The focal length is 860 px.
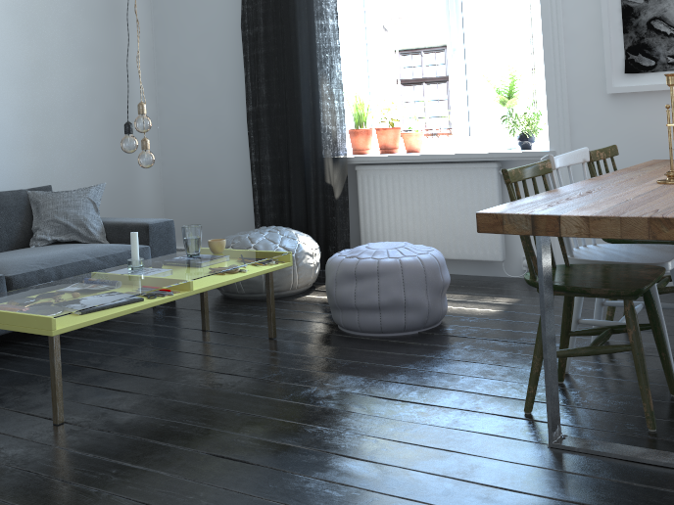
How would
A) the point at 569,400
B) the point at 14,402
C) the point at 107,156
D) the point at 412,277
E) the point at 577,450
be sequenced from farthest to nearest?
the point at 107,156
the point at 412,277
the point at 14,402
the point at 569,400
the point at 577,450

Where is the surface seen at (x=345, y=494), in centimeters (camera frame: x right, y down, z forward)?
(2, 65, 251)

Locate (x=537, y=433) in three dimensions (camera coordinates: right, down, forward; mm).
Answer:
(631, 558, 2869)

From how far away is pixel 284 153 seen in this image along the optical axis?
5.82 m

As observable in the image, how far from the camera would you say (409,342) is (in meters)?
4.02

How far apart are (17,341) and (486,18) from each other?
3.43m

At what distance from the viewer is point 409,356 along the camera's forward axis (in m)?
3.79

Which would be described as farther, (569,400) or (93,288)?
(93,288)

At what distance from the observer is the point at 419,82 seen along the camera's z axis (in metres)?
5.87

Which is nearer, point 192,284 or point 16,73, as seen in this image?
point 192,284

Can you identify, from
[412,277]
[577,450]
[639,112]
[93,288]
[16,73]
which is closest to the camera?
[577,450]

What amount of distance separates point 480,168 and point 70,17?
303 cm

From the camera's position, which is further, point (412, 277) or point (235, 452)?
point (412, 277)

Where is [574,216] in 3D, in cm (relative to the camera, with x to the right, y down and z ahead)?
(67, -10, 247)

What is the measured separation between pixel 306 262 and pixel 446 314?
1.02 m

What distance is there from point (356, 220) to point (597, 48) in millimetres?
2000

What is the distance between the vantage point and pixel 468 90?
224 inches

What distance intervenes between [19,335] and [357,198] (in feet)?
7.62

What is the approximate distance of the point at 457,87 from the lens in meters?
5.70

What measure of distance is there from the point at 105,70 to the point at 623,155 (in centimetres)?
364

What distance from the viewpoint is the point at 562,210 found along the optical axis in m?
2.58

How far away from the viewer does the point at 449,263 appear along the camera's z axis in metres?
5.56

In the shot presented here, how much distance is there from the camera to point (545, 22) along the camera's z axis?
481 centimetres
